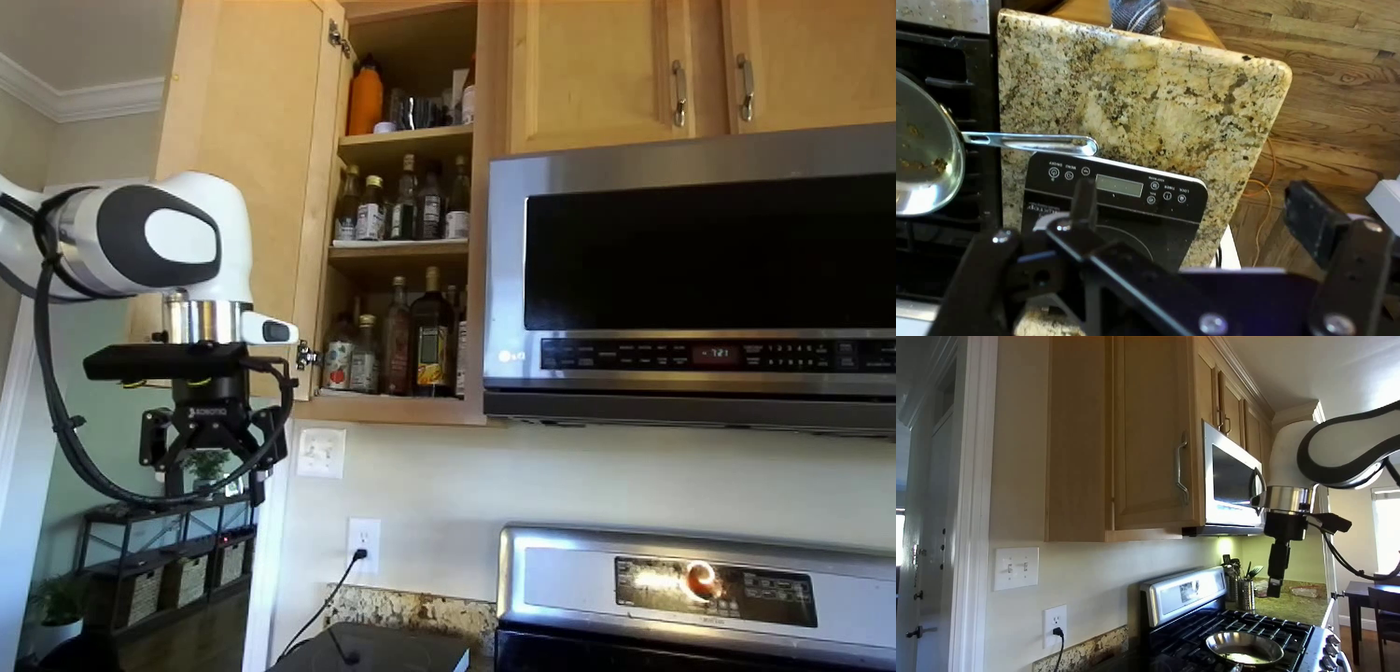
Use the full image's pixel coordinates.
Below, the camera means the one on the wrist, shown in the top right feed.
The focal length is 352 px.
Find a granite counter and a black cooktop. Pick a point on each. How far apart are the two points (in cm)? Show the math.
Granite counter: at (1144, 86), depth ≈ 52.4 cm
Black cooktop: at (1116, 197), depth ≈ 57.4 cm
Offset across the image ≈ 17.5 cm
Depth offset = 57.4 - 52.4 = 5.0 cm
Straight-line distance = sqrt(offset across the image^2 + depth offset^2) = sqrt(17.5^2 + 5.0^2) = 18.2 cm
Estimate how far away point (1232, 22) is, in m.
1.319
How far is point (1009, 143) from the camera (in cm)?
51.2
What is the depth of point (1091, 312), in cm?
10.0
